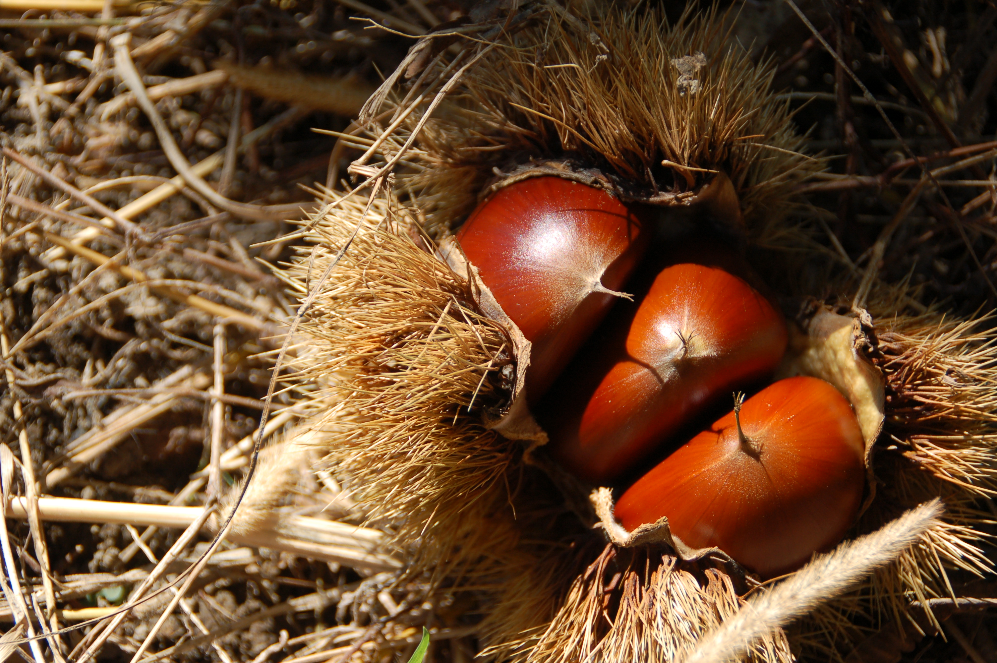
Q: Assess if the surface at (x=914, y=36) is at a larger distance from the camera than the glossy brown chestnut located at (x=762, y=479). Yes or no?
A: Yes.
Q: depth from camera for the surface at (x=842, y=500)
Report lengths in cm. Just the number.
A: 9.5
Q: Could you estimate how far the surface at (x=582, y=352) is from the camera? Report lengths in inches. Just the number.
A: 3.9
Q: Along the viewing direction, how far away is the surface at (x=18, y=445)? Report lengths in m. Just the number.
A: 0.122
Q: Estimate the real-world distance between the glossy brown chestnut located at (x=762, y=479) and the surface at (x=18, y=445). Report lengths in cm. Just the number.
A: 9.9
